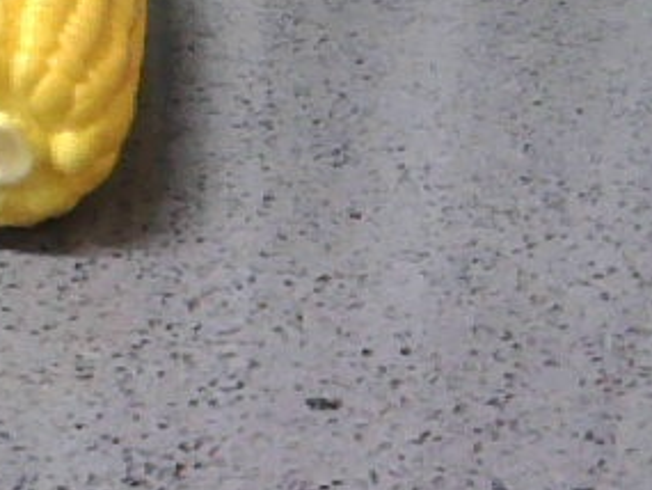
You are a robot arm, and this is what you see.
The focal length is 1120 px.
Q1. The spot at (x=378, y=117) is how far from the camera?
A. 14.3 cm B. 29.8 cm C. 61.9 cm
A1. B

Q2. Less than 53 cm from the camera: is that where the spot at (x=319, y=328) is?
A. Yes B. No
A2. A

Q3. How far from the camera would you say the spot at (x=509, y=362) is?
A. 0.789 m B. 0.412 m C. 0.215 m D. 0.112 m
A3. C

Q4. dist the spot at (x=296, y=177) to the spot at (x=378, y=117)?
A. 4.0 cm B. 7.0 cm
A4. A

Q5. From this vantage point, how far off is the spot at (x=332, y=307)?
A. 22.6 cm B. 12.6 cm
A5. A

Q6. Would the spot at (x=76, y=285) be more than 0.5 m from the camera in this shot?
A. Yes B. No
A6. B

